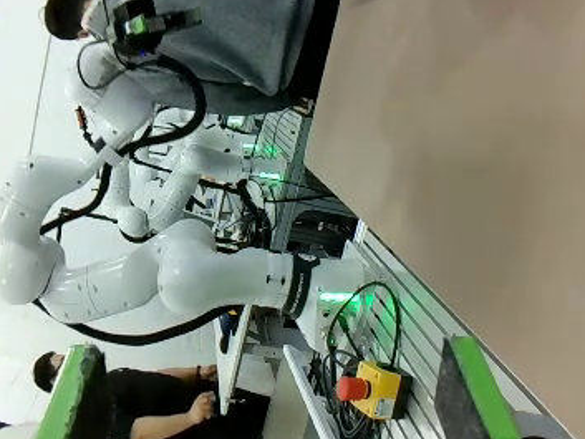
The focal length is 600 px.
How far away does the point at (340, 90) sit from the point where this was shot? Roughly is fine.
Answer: 1108 mm
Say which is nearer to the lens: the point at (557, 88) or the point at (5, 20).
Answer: The point at (557, 88)
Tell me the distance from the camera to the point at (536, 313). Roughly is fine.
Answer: 424 mm
